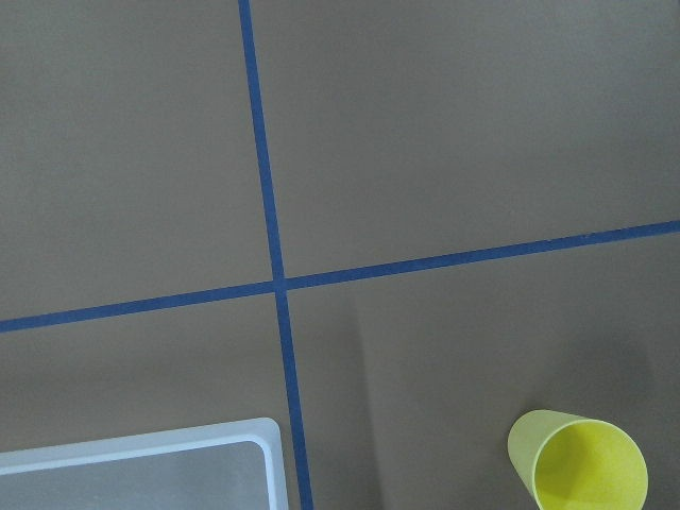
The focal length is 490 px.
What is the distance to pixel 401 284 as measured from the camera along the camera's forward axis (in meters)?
0.422

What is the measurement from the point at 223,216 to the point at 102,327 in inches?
5.48

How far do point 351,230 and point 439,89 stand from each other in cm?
14.9

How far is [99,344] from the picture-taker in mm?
419

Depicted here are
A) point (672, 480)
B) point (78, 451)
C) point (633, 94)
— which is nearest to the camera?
point (78, 451)

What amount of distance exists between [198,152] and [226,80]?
7.1 cm

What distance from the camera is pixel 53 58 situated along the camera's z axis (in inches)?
17.66

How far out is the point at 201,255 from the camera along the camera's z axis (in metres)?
0.426

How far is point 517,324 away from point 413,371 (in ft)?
0.316

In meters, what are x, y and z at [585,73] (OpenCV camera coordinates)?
(0.219, -0.165, 0.441)

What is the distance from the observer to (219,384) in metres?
0.414

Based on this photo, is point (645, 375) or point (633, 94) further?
point (633, 94)

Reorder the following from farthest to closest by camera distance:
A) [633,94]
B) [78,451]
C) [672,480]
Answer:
[633,94] → [672,480] → [78,451]

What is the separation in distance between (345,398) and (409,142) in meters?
0.227

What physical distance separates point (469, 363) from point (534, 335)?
0.061 meters

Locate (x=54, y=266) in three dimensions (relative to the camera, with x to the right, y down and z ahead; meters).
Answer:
(-0.247, 0.007, 0.427)

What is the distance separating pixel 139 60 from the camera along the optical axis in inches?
17.61

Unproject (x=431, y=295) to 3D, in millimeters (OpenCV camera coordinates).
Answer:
(78, 32, 420)

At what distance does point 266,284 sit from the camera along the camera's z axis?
0.423m

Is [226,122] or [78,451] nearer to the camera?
[78,451]

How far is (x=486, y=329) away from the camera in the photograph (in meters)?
0.416

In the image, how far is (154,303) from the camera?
1.385 feet

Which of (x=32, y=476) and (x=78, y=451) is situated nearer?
(x=78, y=451)
